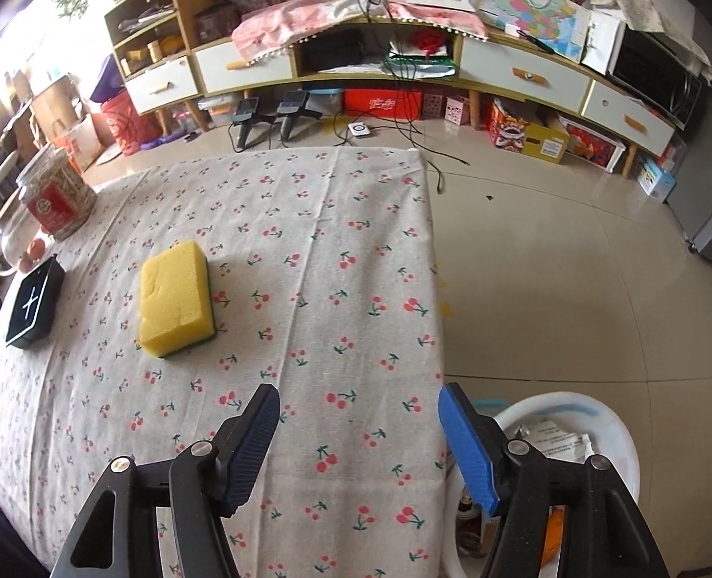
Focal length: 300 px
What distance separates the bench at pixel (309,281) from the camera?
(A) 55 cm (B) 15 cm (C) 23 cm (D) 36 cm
(C) 23 cm
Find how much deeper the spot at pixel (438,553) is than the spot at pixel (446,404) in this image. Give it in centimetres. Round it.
3 cm
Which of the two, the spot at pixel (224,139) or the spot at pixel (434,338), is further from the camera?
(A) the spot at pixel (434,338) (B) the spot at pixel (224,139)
(B) the spot at pixel (224,139)
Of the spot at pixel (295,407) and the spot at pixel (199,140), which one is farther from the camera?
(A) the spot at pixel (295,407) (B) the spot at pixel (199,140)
(B) the spot at pixel (199,140)
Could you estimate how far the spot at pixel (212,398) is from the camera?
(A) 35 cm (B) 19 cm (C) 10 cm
(B) 19 cm
